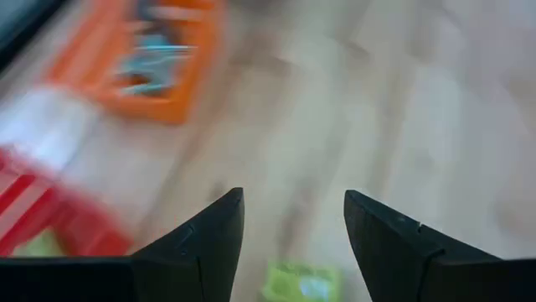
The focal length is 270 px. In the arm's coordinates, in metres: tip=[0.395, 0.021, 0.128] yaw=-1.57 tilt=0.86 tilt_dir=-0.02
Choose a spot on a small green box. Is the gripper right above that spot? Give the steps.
Small green box: at (298, 282)
Going straight down, the gripper lands at: (279, 254)
Gap right in the image ≈ 0.015 m
Gap up in the image ≈ -0.021 m
Image right, in the arm's axes = (cos(yaw), sin(yaw)) = (cos(-1.57), sin(-1.57)) = (0.001, -1.000)
Image up, in the arm's axes = (-sin(yaw), cos(yaw)) = (1.000, 0.001)
Move = gap right × image right + gap up × image up = 0.015 × (0.001, -1.000) + (-0.021) × (1.000, 0.001) = (-0.021, -0.015) m
Target = tip + move = (0.395, 0.021) + (-0.021, -0.015) = (0.374, 0.006) m
Distance to move = √((-0.021)² + (-0.015)²) = 0.026 m
Lined up (within 0.02 m)? 0.026 ≥ 0.02, so no
